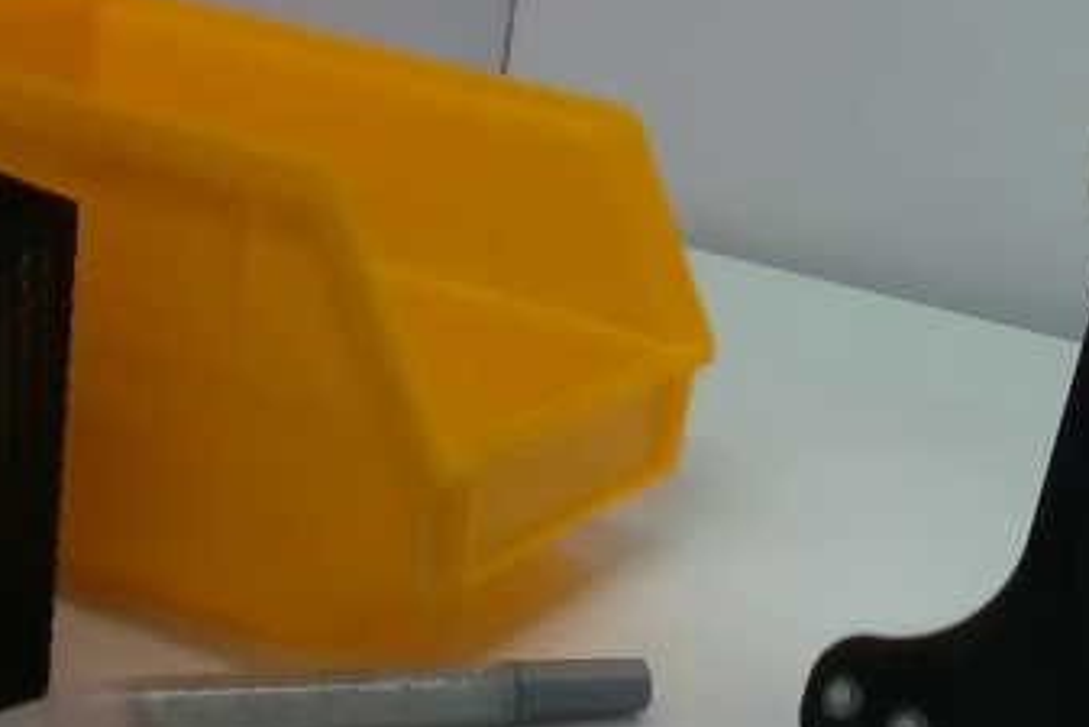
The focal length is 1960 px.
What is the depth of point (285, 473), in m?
0.444
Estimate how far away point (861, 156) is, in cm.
91.4
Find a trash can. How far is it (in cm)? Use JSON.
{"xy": [250, 298], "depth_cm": 43.5}
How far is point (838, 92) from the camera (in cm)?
91.0
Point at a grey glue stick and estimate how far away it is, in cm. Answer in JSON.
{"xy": [382, 699], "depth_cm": 42.7}
